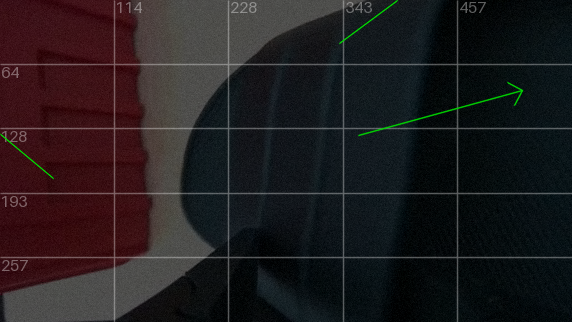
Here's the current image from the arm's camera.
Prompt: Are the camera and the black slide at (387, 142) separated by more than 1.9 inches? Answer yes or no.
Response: yes

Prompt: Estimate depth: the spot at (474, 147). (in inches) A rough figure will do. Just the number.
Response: 4

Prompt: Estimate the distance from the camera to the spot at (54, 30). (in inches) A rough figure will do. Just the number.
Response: 8

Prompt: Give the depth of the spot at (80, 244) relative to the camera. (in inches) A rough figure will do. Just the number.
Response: 8

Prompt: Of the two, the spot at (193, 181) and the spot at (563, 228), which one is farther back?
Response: spot at (193, 181)

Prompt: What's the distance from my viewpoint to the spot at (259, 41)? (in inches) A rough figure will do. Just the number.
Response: 7

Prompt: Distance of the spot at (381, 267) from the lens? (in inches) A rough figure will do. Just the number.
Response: 3

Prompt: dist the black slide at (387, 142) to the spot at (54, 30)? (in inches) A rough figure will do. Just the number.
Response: 8

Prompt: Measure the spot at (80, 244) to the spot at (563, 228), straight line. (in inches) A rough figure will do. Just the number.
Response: 9

